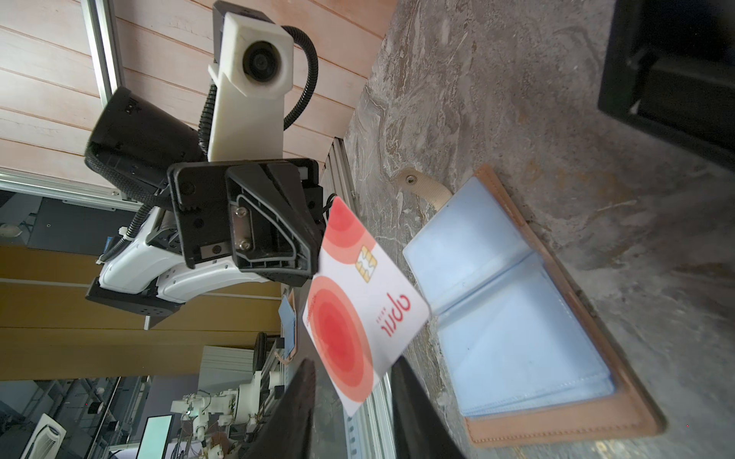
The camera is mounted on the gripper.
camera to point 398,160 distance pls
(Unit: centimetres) It's about 33.0 centimetres away.
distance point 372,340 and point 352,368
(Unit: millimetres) About 19 millimetres.
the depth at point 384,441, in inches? 10.8 inches.
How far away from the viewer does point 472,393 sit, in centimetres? Roughly 17.8 centimetres.
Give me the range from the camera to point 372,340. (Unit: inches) 3.6 inches.
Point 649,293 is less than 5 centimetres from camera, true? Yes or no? no
